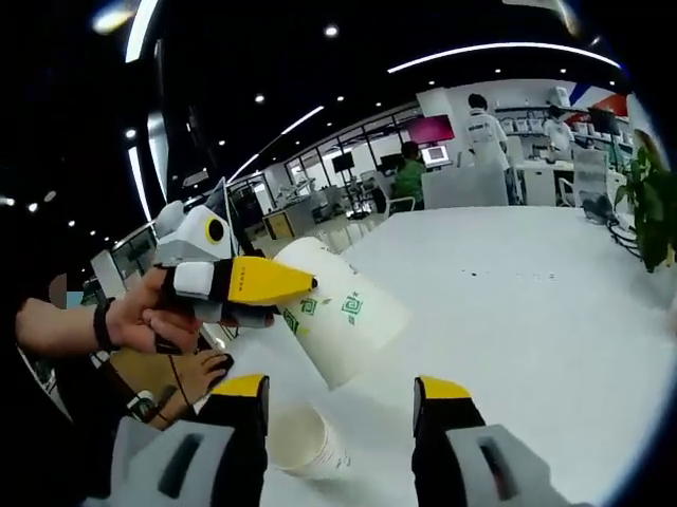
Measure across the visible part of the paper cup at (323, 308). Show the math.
Actual size ≈ 5.7 cm
Endpoints: (296, 335), (359, 273)
Apparent size = √((359 − 296)² + (335 − 273)²) = 88 px
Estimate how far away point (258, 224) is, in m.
5.26
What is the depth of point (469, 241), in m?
0.60
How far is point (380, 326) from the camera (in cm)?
11.9
